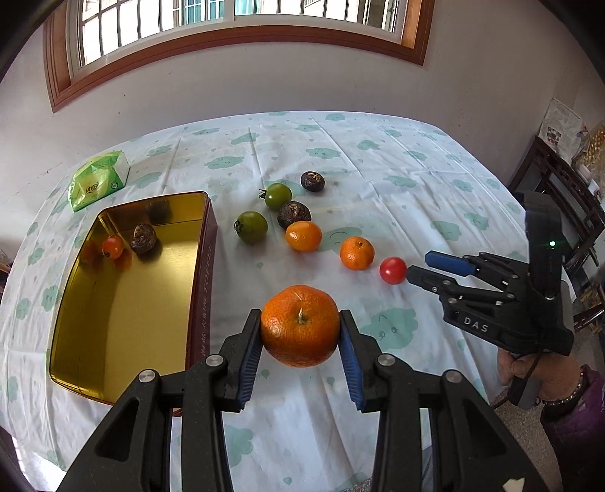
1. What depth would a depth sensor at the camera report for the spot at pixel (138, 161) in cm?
40
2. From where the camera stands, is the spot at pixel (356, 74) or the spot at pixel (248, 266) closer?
spot at pixel (248, 266)
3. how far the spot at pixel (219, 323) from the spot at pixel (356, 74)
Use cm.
94
